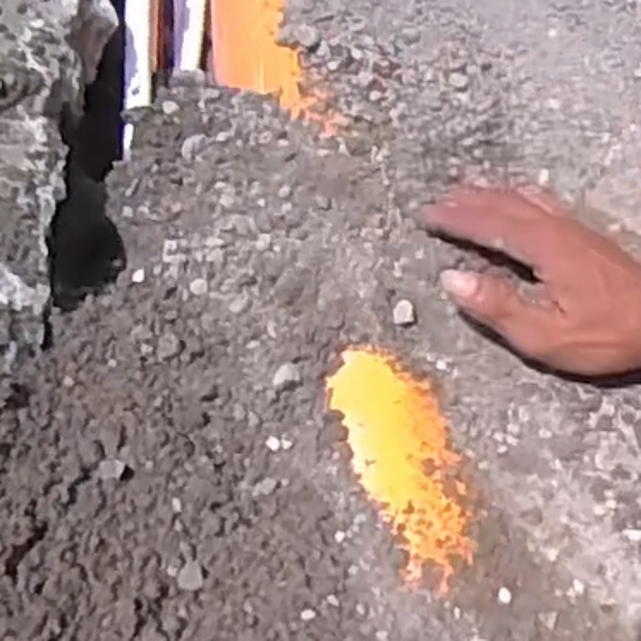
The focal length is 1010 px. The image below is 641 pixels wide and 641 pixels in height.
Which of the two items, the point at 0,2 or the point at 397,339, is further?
the point at 0,2

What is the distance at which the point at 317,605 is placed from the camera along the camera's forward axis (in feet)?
1.63

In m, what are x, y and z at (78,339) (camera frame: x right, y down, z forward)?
(-0.134, 0.010, 0.569)

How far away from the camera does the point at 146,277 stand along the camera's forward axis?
62.0 cm

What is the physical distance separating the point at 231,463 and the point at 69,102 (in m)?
0.28

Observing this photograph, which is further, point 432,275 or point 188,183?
point 188,183

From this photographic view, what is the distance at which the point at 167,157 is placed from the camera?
26.45 inches

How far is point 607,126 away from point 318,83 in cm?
19.9

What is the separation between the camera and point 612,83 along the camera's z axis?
0.68 meters

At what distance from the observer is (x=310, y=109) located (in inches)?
26.94

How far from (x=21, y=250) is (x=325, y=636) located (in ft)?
0.85

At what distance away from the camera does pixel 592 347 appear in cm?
51.7

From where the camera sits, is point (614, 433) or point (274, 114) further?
point (274, 114)

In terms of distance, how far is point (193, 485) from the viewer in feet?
1.71

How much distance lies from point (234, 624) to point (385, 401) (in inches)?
5.49

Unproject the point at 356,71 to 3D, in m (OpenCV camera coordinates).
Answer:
(0.025, -0.172, 0.686)

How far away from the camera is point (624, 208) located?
2.054 ft

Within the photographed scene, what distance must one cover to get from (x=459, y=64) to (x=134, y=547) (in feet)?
1.22

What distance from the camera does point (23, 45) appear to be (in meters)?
0.65

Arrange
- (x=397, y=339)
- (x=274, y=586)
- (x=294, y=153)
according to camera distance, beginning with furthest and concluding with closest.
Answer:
(x=294, y=153) > (x=397, y=339) > (x=274, y=586)

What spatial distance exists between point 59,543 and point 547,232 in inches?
11.57

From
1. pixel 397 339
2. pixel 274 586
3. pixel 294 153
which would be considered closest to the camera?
pixel 274 586

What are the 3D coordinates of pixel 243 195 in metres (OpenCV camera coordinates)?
(-0.048, -0.079, 0.632)
